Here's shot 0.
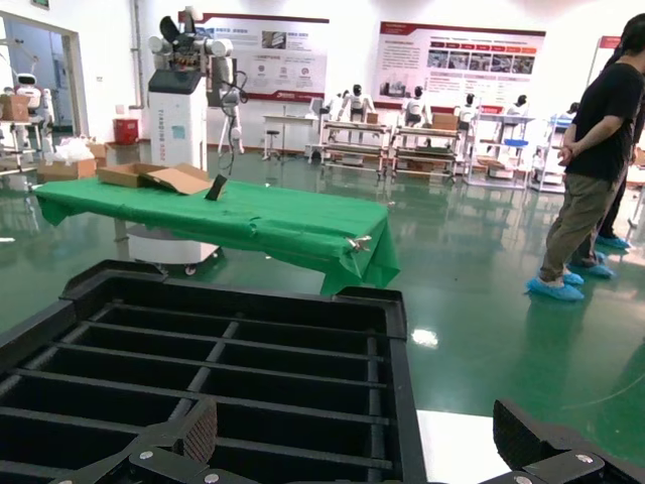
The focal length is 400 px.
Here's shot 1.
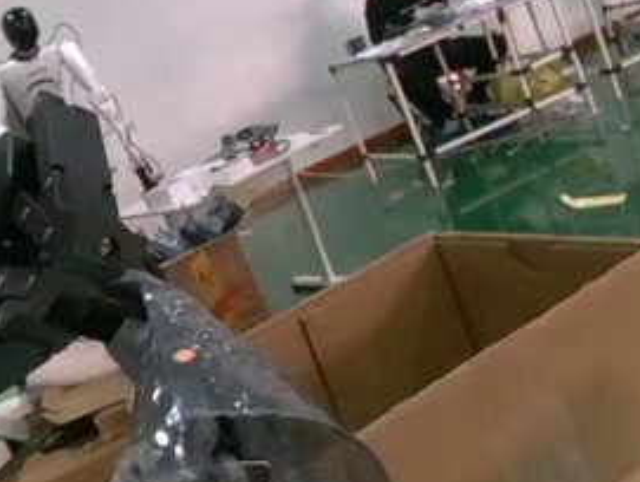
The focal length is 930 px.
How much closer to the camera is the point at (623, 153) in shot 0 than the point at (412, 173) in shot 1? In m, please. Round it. 2.8 m.
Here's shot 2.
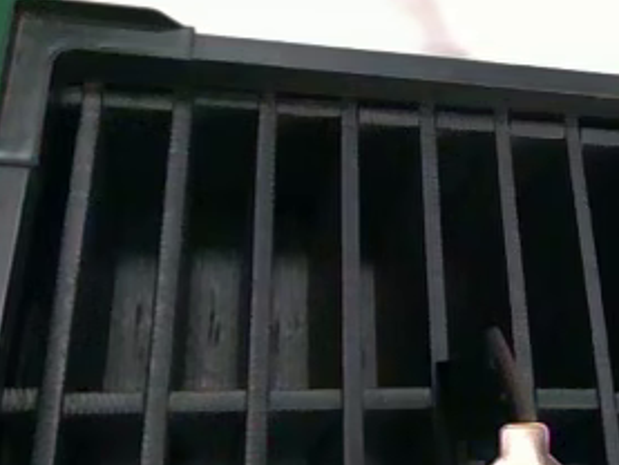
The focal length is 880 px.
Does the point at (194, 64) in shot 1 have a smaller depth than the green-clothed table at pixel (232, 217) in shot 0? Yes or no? No.
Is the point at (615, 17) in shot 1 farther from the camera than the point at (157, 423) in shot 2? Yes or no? Yes.
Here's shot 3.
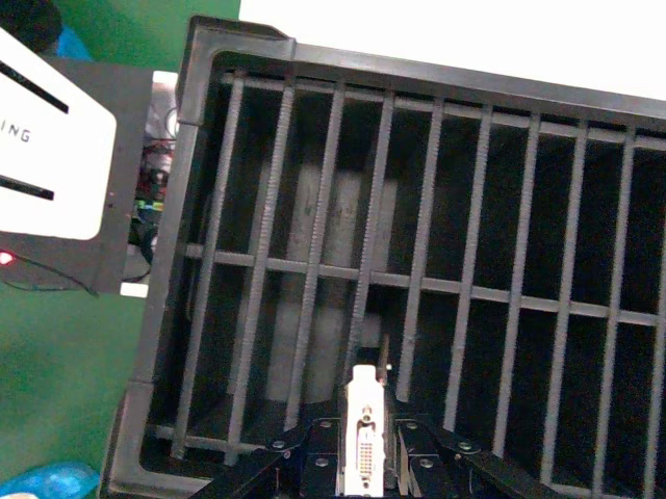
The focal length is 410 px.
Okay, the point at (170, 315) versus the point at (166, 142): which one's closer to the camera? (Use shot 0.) The point at (170, 315).
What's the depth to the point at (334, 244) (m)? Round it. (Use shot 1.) About 4.1 m.
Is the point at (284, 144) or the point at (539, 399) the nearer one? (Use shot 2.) The point at (539, 399).
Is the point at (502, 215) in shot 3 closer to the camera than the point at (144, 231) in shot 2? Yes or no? Yes.
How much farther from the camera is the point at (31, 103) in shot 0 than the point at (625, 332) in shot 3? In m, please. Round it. 4.0 m.
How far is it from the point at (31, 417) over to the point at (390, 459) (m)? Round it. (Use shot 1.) About 1.6 m.
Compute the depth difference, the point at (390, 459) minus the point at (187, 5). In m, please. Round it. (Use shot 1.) About -4.4 m.
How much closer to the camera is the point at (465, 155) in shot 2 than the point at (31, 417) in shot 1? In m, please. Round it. 1.5 m.
